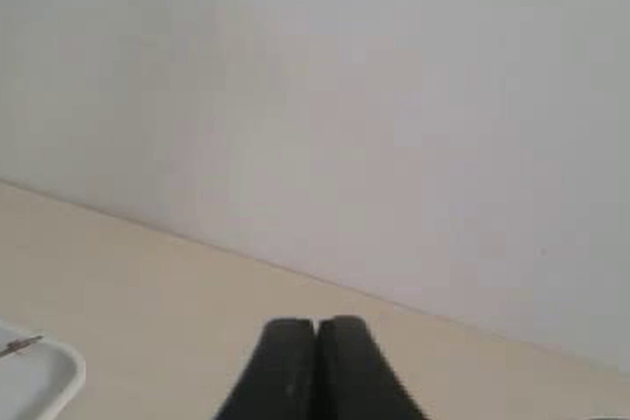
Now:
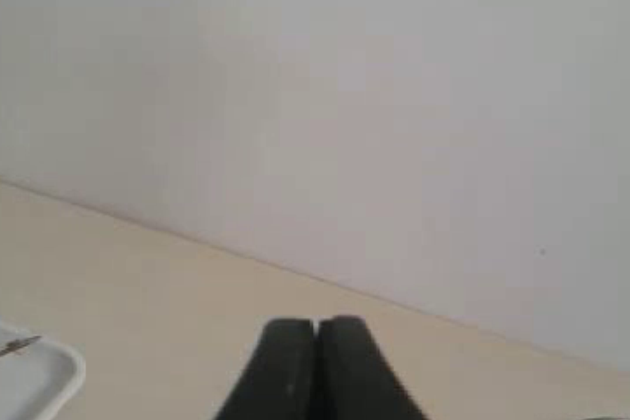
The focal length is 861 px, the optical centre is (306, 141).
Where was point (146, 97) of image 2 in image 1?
[146, 97]
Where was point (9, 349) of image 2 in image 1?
[10, 349]
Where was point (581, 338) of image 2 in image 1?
[582, 339]
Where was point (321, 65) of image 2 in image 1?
[322, 65]
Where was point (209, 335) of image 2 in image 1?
[209, 335]
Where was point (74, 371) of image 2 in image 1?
[75, 372]
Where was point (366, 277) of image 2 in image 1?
[367, 277]
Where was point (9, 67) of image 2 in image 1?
[9, 67]
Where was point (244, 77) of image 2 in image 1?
[244, 78]
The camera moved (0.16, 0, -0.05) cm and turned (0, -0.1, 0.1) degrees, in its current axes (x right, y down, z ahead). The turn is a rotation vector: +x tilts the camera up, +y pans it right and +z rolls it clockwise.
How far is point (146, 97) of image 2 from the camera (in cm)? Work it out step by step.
Match in image 1: (146, 97)
Lens distortion: small
Corrected for the turn = (146, 97) rotated by (0, 0.1, -0.1) degrees = (147, 97)
Parallax in x = 147 − 146 = 1 px, too small to triangulate
Depth by eye ≈ 64.7 cm
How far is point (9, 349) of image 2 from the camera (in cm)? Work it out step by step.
Match in image 1: (10, 349)
Lens distortion: small
Corrected for the turn = (10, 349) rotated by (0, 0.1, -0.1) degrees = (12, 349)
Parallax in x = 12 − 9 = 3 px, too small to triangulate
Depth by eye ≈ 49.8 cm
